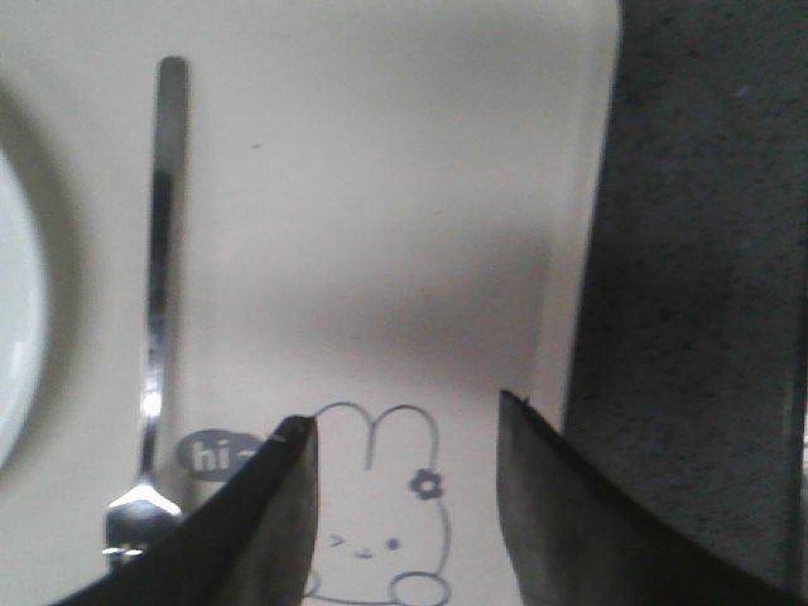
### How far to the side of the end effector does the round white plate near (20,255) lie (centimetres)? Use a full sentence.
The lateral offset of the round white plate near (20,255) from the gripper fingertips is 13 cm to the left.

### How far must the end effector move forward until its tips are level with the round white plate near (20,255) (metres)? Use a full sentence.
The along-axis distance from the fingertips to the round white plate near (20,255) works out to 0.10 m.

